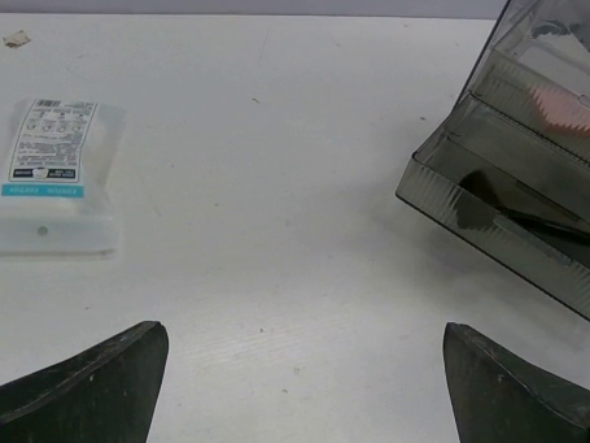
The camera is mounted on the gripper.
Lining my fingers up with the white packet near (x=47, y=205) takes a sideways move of 9 inches left.
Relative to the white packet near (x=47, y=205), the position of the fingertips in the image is lower.
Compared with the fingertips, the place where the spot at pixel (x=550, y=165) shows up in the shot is higher.
